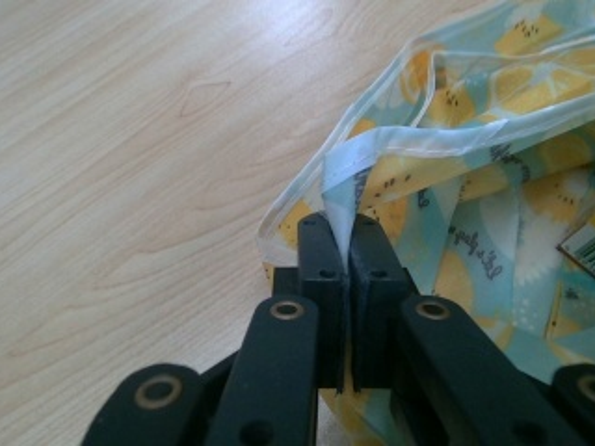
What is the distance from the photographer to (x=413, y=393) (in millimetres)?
72

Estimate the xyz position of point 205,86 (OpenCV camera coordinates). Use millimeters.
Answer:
(-48, -72, 210)

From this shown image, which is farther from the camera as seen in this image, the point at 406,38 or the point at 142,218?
the point at 406,38

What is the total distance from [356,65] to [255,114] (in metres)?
0.06

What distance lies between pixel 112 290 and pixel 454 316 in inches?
5.53

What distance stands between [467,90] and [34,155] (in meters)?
0.21

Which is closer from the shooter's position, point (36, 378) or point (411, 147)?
point (411, 147)

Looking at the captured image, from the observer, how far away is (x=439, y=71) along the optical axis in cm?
16.4

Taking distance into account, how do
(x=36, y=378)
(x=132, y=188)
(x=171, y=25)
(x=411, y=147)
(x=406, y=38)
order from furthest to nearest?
(x=171, y=25)
(x=406, y=38)
(x=132, y=188)
(x=36, y=378)
(x=411, y=147)

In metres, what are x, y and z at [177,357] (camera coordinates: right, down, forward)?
(-0.045, 0.051, 0.150)

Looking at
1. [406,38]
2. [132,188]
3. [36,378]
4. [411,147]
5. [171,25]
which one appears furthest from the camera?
[171,25]

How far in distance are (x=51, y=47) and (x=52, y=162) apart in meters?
0.09

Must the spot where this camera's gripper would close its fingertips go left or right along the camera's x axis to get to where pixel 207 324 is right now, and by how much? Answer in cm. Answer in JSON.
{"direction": "left", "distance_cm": 4.4}

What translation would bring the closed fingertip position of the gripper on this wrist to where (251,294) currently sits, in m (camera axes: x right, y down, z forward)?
(-0.027, 0.022, 0.045)

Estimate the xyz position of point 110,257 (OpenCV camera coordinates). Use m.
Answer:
(-0.080, 0.015, 0.172)

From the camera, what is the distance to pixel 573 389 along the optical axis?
0.186 ft

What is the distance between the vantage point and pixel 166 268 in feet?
0.55

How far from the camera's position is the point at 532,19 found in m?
0.17

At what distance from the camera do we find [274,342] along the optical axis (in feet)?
0.21

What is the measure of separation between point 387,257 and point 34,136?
0.20 meters

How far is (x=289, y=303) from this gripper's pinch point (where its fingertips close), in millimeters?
40

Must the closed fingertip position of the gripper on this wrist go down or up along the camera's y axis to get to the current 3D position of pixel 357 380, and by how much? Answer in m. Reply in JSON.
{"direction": "down", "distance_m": 0.026}

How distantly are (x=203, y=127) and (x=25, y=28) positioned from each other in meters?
0.16

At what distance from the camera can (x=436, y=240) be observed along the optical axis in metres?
0.15

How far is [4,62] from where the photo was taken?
0.778 ft

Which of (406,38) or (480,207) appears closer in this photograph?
(480,207)

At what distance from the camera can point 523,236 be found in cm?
15.6
